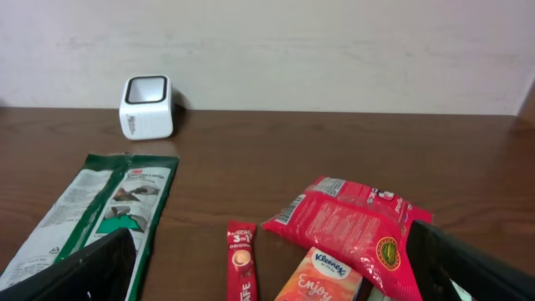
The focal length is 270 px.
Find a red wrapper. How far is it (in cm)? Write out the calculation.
Pixel: (238, 279)
Endpoints: (227, 260), (253, 260)
Apparent size = 253 − 227 = 26 px
Physical size ≈ 2.6 cm
Distance = focal length × physical size / apparent size = 270 × 2.6 / 26 = 27.0 cm
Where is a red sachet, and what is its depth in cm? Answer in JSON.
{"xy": [348, 218], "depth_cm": 27.5}
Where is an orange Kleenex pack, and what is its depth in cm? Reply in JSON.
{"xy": [323, 280], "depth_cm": 23.1}
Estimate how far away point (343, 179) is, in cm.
40.1
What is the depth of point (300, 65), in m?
0.558
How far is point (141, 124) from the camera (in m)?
0.472
